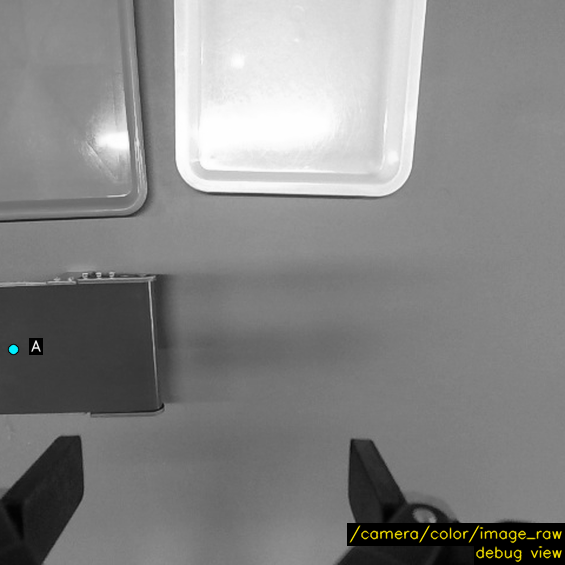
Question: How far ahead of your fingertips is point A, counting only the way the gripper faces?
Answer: Estimated 33.2 cm.

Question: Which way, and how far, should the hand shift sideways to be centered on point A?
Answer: Maybe 24.6 cm to the left.

